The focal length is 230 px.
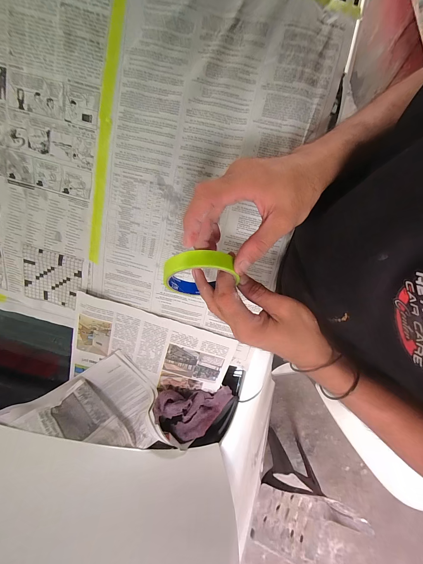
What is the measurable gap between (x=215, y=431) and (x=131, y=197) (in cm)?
49.7

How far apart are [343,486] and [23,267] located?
215.2cm

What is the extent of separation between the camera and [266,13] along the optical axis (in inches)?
11.73

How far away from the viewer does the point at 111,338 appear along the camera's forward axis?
17.75 inches

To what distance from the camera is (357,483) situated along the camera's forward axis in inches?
60.80

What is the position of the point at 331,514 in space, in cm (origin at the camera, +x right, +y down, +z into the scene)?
(61.0, 117.6, 116.5)

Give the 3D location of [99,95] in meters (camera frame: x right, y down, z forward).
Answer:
(-0.163, -0.271, 0.335)

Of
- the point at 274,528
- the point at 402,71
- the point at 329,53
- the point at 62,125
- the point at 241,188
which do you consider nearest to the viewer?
the point at 241,188

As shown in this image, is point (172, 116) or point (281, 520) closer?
point (172, 116)

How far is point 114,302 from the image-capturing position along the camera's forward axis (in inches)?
16.52

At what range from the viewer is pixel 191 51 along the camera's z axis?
0.315 m

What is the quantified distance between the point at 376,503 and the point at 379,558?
25.3 centimetres

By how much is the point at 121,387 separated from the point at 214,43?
60.3 cm

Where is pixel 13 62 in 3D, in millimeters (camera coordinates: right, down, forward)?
(-279, -311, 325)

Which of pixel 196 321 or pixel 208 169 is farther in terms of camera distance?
pixel 196 321

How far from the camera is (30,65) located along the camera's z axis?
32.6cm

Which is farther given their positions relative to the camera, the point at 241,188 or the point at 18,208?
the point at 18,208

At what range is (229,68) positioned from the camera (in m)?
0.316

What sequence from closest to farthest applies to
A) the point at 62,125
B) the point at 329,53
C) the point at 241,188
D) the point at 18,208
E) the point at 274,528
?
the point at 241,188 < the point at 329,53 < the point at 62,125 < the point at 18,208 < the point at 274,528

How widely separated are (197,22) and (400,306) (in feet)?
1.395

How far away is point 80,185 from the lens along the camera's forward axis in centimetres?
37.0

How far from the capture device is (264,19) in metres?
0.299

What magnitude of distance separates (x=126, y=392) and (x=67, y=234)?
1.102 ft
